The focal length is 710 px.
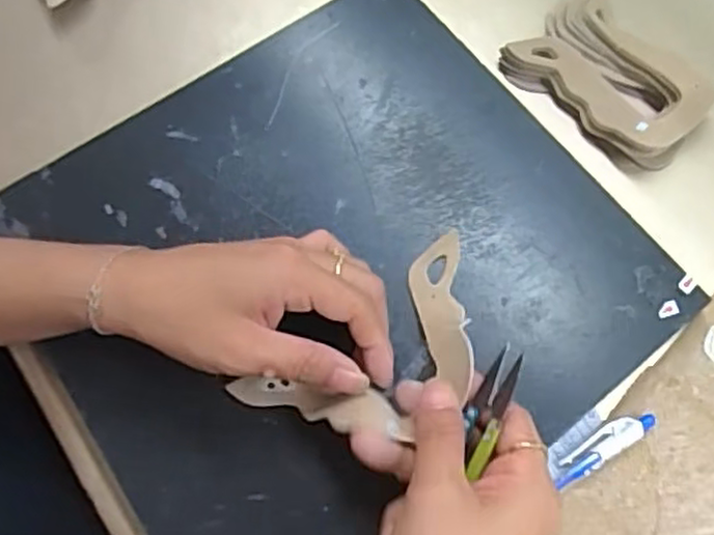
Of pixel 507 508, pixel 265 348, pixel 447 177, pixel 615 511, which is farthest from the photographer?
pixel 447 177

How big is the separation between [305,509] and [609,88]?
310 millimetres

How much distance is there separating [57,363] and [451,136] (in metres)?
0.249

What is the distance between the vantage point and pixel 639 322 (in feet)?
1.272

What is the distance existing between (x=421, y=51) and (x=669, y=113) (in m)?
0.165

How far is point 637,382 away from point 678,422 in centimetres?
2.9

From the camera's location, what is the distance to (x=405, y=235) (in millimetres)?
414

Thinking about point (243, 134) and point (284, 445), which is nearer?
point (284, 445)

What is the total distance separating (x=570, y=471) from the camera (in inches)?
14.96

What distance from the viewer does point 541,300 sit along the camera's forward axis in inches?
15.46

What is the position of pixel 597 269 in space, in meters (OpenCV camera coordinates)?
(0.136, 0.000, 0.394)

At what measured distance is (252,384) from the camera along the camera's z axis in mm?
383

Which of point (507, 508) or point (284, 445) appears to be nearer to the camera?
point (507, 508)

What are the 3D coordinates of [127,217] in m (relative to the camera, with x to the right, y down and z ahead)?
(-0.131, -0.031, 0.427)

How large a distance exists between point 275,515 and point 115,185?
207mm

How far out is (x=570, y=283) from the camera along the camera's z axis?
393 mm

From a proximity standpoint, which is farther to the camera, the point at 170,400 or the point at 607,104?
the point at 607,104

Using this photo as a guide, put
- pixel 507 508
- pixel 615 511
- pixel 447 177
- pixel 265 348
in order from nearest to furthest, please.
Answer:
pixel 507 508
pixel 265 348
pixel 615 511
pixel 447 177

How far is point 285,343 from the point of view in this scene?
33.5 centimetres

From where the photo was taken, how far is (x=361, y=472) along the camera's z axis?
37.2cm

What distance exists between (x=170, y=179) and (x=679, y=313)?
0.301 metres

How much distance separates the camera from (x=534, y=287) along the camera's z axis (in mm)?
394

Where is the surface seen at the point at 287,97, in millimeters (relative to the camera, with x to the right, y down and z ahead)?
(-42, -107, 444)
